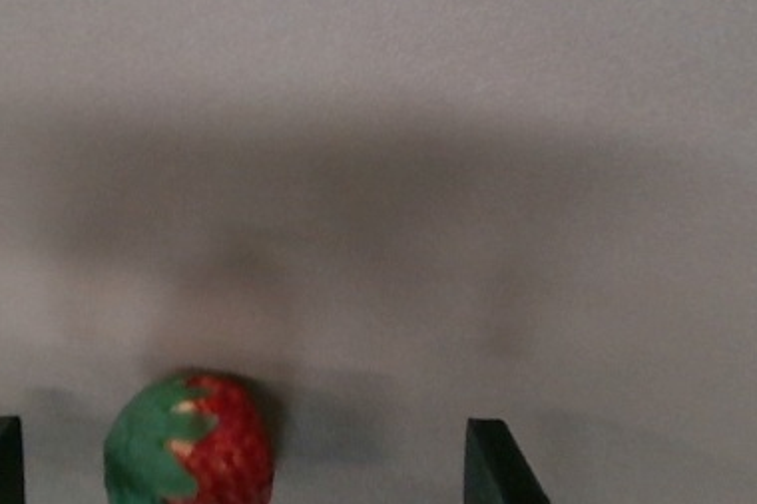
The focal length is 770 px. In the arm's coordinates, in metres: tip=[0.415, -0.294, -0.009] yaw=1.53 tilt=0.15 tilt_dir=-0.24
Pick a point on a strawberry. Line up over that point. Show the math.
Strawberry: at (188, 447)
Where the gripper would land: (244, 438)
Error right in the picture ≈ -0.008 m
Error up in the picture ≈ 0.014 m
Picture right, in the arm's axes = (cos(yaw), sin(yaw)) = (cos(1.53), sin(1.53)) = (0.041, 0.999)
Picture up, in the arm's axes = (-sin(yaw), cos(yaw)) = (-0.999, 0.041)
Move = error right * picture right + error up * picture up = -0.008 * (0.041, 0.999) + 0.014 * (-0.999, 0.041) = (-0.014, -0.007) m
Goal = tip + move = (0.415, -0.294) + (-0.014, -0.007) = (0.401, -0.301) m
Distance to move = sqrt((-0.014)^2 + (-0.007)^2) = 0.016 m
Already lined up (within 0.02 m)? 0.016 < 0.02, so yes
